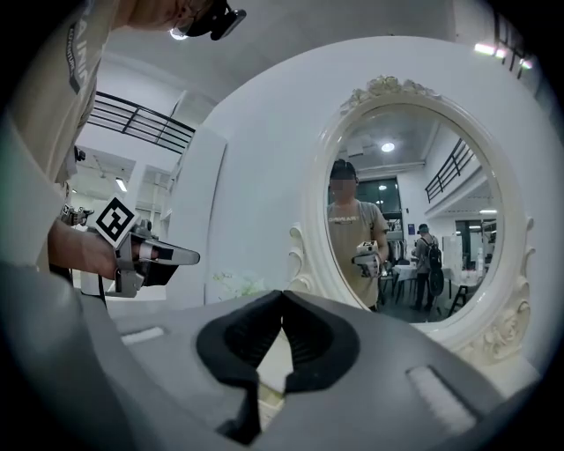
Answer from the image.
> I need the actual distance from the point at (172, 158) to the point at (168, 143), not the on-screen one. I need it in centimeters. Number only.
56.1
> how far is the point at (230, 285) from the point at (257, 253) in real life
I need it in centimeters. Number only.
21.2
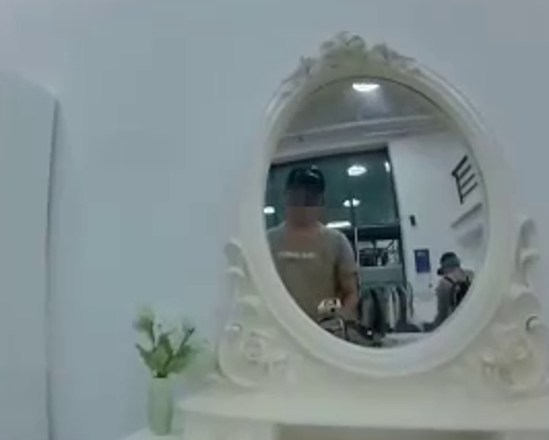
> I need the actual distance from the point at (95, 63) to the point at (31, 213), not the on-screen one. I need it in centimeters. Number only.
64.7
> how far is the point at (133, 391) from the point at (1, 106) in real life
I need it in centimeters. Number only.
106.0
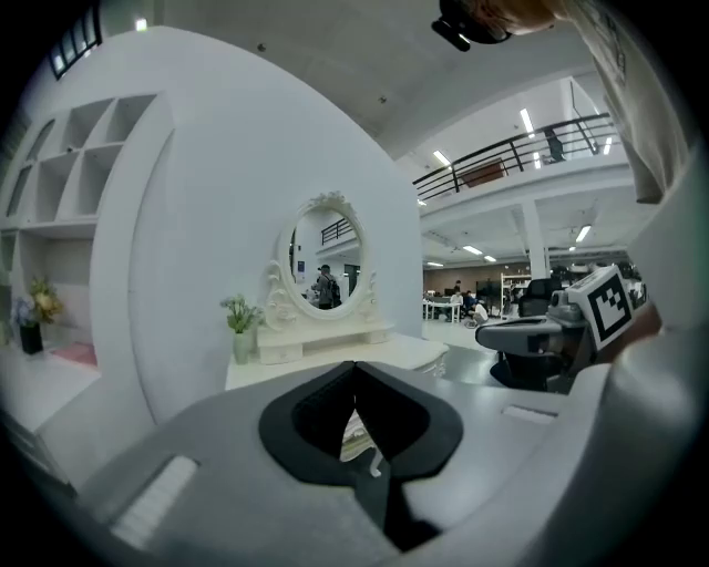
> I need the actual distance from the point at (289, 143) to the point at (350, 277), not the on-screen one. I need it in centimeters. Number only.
92.2
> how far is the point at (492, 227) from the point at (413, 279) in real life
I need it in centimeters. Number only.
360.9
